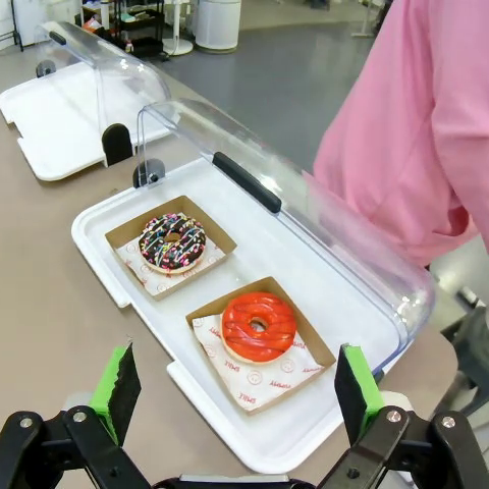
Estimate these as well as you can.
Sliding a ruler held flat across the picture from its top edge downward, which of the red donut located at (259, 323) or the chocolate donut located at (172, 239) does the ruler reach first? the chocolate donut
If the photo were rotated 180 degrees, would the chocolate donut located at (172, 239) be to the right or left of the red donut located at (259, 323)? right
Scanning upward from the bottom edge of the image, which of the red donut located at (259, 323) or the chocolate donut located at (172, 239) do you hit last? the chocolate donut
